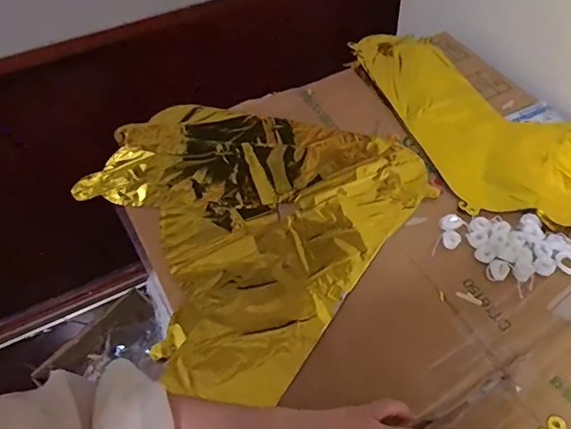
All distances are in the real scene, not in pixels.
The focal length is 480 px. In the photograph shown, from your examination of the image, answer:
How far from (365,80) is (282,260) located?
35.7cm

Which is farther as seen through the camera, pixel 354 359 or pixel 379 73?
pixel 379 73

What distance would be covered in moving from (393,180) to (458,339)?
207 mm

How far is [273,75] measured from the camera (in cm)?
109.8

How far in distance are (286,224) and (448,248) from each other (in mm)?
185

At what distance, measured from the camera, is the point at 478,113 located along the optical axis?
653mm

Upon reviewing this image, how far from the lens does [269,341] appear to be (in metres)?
0.48

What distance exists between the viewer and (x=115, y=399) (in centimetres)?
37.7

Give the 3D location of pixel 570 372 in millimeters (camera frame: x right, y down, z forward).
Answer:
(271, 151, 435)

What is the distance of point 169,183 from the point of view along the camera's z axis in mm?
617

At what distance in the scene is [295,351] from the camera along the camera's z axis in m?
0.47

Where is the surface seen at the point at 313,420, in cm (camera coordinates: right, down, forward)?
(2.3, 16.8, 39.0)

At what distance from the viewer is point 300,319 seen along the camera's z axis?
48.6 cm

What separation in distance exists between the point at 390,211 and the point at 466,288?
12.4 centimetres

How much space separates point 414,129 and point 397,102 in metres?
0.06

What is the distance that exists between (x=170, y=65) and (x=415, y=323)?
0.71 metres

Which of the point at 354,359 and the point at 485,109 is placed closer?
the point at 354,359

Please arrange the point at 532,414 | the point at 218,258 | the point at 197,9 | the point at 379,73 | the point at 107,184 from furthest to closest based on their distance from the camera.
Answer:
the point at 197,9, the point at 379,73, the point at 107,184, the point at 218,258, the point at 532,414

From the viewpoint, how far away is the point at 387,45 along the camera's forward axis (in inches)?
30.07

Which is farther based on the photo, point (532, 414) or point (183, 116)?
point (183, 116)

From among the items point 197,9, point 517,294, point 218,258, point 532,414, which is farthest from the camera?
point 197,9

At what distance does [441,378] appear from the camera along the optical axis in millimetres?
445

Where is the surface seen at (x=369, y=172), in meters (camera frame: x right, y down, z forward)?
(0.105, -0.052, 0.589)
